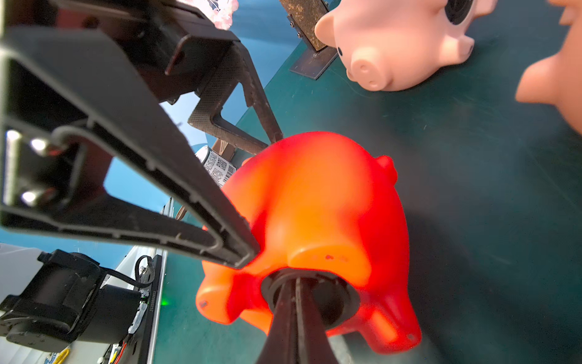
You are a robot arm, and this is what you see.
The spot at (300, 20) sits 35.8 cm from the camera.
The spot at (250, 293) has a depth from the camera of 9.4 cm.
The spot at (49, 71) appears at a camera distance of 4.5 cm.
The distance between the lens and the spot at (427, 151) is 15.8 cm.
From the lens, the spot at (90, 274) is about 29.3 cm away.
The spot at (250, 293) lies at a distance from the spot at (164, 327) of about 27.1 cm.
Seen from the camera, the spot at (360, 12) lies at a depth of 16.1 cm.
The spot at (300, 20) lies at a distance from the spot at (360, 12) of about 24.5 cm.
